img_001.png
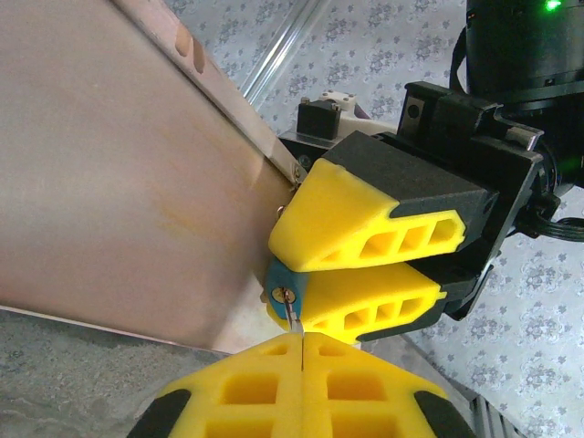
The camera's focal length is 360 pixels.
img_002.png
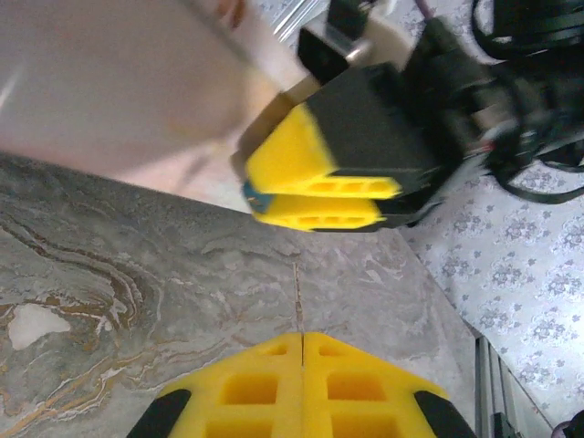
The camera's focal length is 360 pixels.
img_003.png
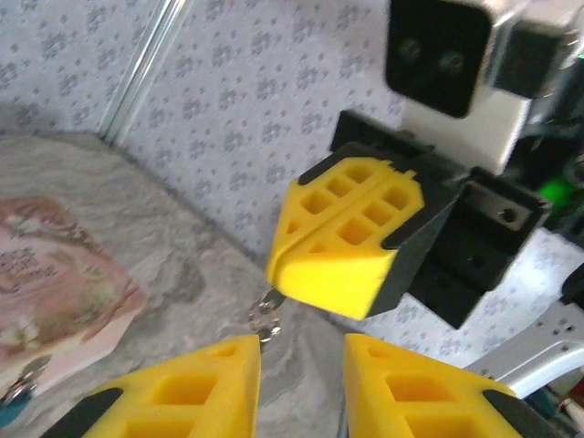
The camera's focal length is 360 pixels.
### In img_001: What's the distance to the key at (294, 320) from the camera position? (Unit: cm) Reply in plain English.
It's about 11.9 cm away.

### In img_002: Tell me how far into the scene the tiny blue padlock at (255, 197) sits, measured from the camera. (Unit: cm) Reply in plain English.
Roughly 17.0 cm from the viewpoint.

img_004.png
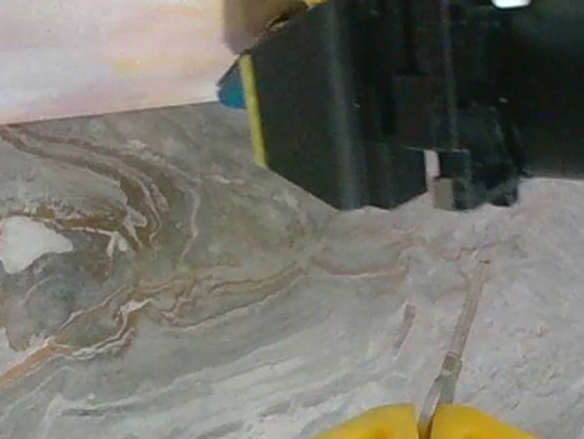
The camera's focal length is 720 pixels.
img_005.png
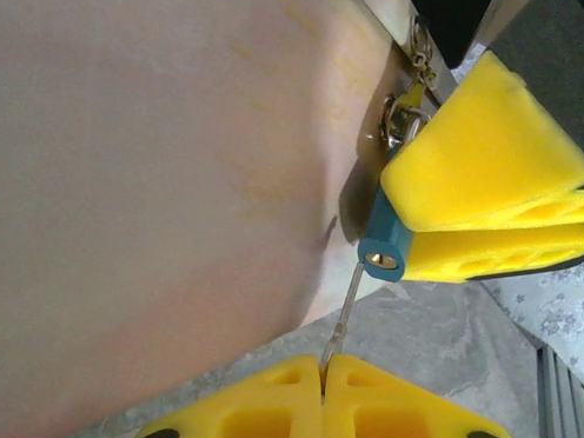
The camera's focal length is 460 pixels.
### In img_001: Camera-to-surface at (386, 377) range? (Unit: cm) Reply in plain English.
Roughly 6.8 cm from the viewpoint.

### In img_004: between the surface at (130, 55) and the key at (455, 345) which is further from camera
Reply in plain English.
That would be the key at (455, 345).

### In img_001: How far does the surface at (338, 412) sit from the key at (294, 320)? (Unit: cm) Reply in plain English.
approx 6.0 cm

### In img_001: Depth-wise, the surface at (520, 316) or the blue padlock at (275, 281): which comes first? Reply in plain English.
The blue padlock at (275, 281), it seems.

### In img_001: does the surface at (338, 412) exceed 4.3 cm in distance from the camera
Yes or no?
yes

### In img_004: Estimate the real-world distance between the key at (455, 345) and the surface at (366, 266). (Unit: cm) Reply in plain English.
Estimated: 5.4 cm.

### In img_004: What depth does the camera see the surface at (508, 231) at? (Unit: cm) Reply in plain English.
Approximately 37.3 cm.

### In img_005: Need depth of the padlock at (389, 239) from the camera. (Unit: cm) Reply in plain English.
10.1 cm from the camera.

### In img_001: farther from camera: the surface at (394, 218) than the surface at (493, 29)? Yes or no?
no

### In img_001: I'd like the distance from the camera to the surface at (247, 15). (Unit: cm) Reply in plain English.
Looks like 64.5 cm.

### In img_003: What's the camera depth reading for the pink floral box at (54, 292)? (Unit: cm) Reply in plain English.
Depth: 31.9 cm.

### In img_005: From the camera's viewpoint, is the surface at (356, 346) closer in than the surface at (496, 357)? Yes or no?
yes

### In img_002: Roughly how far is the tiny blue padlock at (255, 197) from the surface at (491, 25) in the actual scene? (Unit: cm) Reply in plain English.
About 15.7 cm apart.

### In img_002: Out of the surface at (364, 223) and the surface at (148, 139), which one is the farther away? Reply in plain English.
Farther: the surface at (364, 223)

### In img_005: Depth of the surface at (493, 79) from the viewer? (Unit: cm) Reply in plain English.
About 9.6 cm from the camera.

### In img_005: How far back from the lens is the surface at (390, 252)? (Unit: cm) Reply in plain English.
Estimated at 10.3 cm.

